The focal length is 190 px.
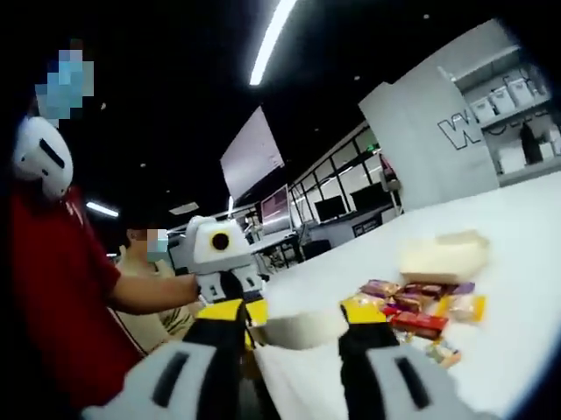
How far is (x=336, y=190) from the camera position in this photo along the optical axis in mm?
4500

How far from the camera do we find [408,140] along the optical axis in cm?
206.4

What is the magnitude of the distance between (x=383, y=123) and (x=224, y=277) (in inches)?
119.25

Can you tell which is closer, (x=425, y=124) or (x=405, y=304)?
(x=405, y=304)

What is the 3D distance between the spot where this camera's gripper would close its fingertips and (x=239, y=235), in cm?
13.3

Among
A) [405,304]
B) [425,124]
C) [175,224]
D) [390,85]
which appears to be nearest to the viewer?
[405,304]

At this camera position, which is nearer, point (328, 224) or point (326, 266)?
point (326, 266)

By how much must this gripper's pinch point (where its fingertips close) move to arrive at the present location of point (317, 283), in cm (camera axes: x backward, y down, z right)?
(-34.7, 11.6, 6.5)

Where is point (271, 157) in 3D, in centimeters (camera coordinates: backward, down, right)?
(-81.0, -29.5, -8.5)

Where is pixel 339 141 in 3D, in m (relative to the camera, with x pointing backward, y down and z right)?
(-3.770, -1.801, 1.129)

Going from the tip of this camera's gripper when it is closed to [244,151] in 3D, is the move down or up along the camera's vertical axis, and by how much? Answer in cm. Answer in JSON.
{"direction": "up", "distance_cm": 44.7}

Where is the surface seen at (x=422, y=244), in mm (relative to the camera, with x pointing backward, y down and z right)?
(-355, 57, 320)

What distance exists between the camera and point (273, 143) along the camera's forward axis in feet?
2.527

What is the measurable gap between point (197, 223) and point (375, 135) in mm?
3040

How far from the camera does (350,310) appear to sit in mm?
89

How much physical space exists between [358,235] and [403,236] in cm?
174.2

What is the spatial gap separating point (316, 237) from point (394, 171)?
1.660 metres

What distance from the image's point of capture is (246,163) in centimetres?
97.6

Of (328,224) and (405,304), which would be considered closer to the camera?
(405,304)

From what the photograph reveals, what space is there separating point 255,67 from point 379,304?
2100 millimetres

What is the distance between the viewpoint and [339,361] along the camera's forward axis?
0.164 meters

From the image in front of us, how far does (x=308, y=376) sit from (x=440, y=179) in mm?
2711

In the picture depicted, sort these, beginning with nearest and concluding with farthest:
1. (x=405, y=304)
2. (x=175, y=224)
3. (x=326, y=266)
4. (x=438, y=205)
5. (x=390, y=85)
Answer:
(x=405, y=304) → (x=326, y=266) → (x=438, y=205) → (x=390, y=85) → (x=175, y=224)

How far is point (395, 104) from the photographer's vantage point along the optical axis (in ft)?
6.603

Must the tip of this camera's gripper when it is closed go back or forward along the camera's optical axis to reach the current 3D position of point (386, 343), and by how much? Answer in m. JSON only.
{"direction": "back", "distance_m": 0.073}

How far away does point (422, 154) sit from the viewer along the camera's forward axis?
6.409 ft

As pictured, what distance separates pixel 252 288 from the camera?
0.191m
